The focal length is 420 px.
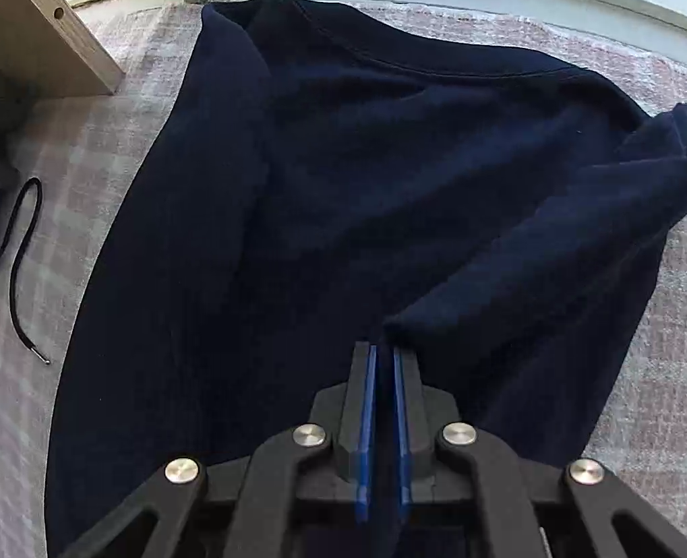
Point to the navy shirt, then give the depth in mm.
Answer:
[383,174], 158 mm

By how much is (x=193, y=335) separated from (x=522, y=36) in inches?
8.23

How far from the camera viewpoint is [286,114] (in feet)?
0.563

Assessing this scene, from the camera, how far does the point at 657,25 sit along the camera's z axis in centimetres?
14.7

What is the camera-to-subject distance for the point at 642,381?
0.429 feet

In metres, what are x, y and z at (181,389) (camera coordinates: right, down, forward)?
(-0.072, 0.049, 0.170)

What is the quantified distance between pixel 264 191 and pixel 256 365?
0.071m

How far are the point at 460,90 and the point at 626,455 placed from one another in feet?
0.548

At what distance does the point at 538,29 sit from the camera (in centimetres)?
16.4

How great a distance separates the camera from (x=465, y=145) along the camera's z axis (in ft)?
0.502

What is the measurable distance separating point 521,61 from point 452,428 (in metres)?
0.155

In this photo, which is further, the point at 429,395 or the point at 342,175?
the point at 342,175

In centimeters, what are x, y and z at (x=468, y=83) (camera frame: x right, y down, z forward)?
(5.2, -8.2, 15.5)

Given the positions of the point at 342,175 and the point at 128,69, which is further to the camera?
the point at 128,69

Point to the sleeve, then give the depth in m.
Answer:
(666, 154), 0.117 m

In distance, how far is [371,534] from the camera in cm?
13.7

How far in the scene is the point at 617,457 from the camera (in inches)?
5.06

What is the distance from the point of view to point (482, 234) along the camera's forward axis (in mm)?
146

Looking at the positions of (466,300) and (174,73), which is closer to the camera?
(466,300)

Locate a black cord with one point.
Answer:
(12, 292)
